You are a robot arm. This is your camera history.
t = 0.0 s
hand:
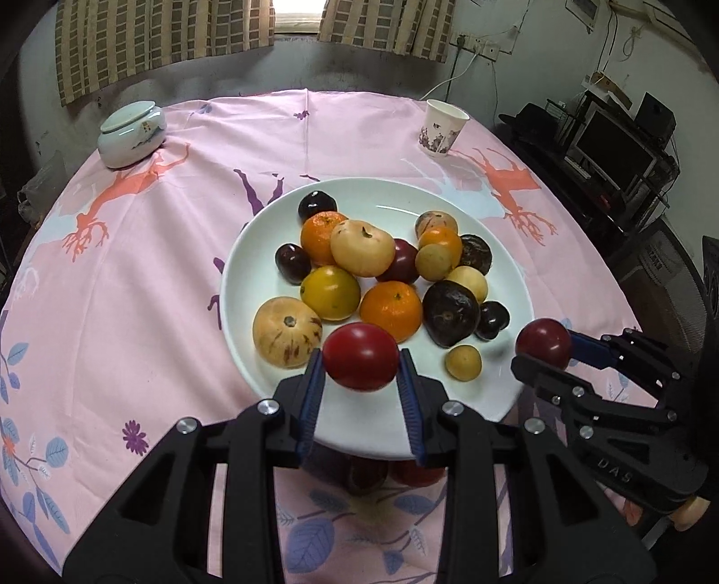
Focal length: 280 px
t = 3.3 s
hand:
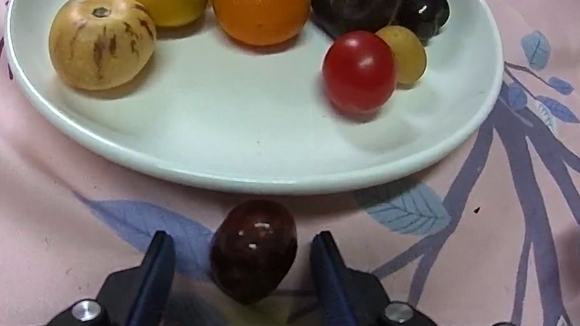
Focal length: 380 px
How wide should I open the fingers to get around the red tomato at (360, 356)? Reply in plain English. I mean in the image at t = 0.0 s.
Probably around 3.2 cm.
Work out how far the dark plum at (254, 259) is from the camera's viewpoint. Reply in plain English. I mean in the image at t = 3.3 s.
Roughly 10.3 cm from the viewpoint.
